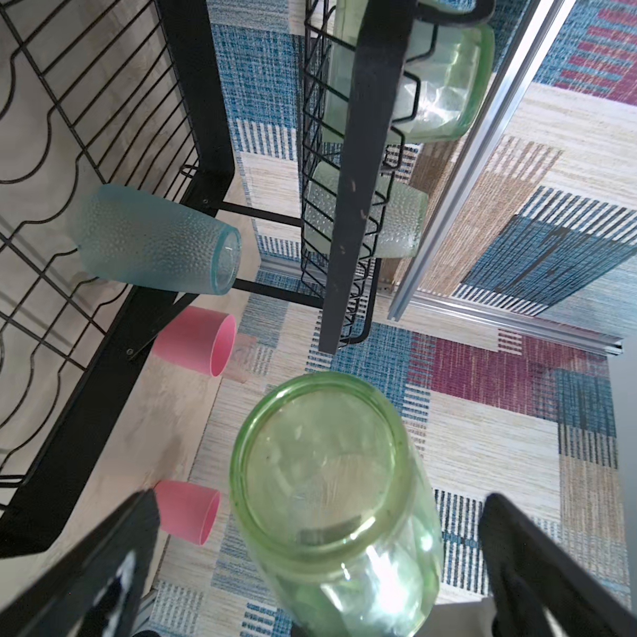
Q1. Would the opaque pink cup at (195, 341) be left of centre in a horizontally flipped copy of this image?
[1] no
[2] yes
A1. [1] no

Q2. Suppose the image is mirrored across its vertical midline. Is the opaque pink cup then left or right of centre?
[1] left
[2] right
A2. [2] right

